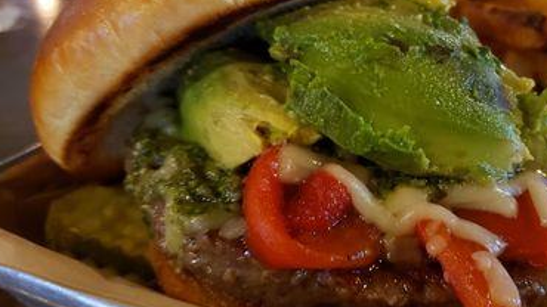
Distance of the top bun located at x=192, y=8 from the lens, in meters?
0.283
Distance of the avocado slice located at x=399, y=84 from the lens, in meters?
0.275
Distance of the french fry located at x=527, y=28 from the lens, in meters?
0.347
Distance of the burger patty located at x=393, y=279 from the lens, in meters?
0.270
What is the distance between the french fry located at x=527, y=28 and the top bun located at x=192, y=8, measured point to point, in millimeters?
111
